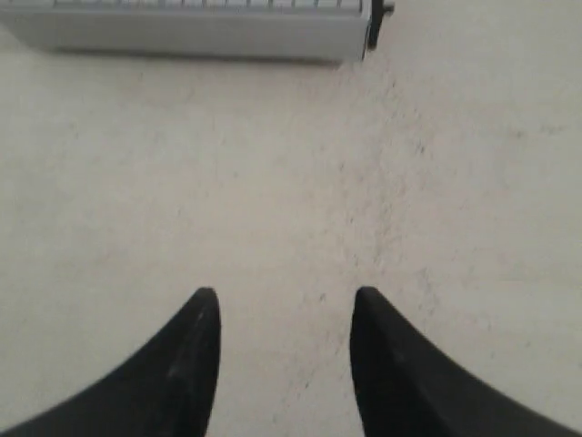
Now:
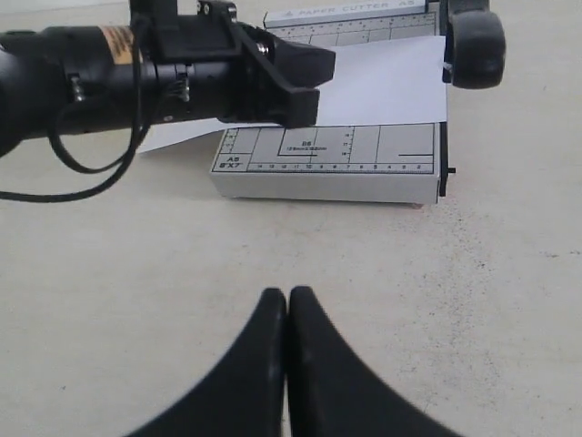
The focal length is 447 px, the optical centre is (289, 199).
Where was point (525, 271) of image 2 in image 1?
[476, 155]
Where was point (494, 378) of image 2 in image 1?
[431, 306]
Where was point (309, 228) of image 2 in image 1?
[174, 99]
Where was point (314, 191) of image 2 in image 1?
[178, 38]
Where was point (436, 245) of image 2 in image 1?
[358, 121]
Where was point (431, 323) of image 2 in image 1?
[349, 234]
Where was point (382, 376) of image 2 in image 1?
[278, 313]
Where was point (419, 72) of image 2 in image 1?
out of view
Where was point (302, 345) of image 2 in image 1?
on the gripper
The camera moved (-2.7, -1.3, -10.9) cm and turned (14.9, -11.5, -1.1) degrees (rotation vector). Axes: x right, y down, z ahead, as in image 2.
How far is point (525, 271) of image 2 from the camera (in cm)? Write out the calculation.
In image 1: (476, 155)
Lens distortion: small
Corrected for the turn = (476, 155) rotated by (-14.9, 11.5, 1.1) degrees = (596, 279)
Shift in x = 596 − 525 = 71 px
Pixels from centre = 596 − 289 = 307 px
Depth = (focal length × move right − pixels from centre × move ahead) ÷ shift = (447 × (-2.7) − 307 × (-10.9)) ÷ 71 = (-1206.9 − (-3346.3)) ÷ 71 = 2139.4 ÷ 71 = 30.1 cm
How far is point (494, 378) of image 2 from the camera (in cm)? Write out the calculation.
In image 1: (431, 306)
Lens distortion: small
Corrected for the turn = (431, 306) rotated by (-14.9, 11.5, 1.1) degrees = (558, 463)
Shift in y = 463 − 378 = 85 px
Pixels from centre = 463 − 199 = 264 px
Depth = (focal length × move down − pixels from centre × move ahead) ÷ shift = (447 × (-1.3) − 264 × (-10.9)) ÷ 85 = (-581.1 − (-2877.6)) ÷ 85 = 2296.5 ÷ 85 = 27.0 cm
